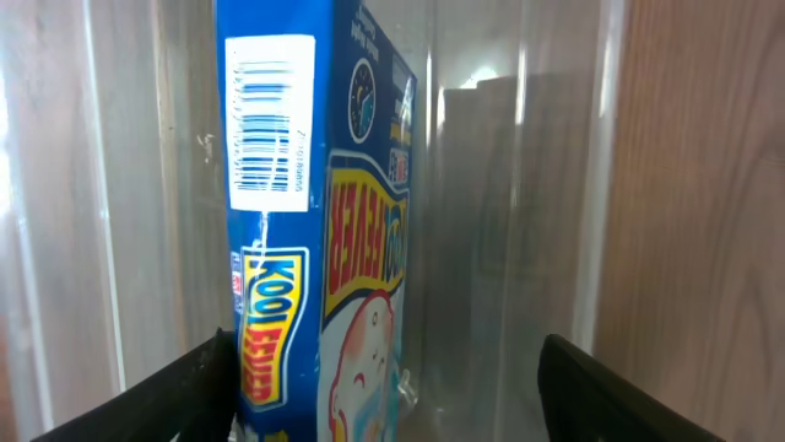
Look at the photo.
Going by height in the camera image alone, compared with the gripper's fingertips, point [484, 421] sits lower.
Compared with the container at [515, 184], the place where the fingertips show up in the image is lower.
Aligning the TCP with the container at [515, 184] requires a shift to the right.
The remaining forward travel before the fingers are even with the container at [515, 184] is 135 mm.
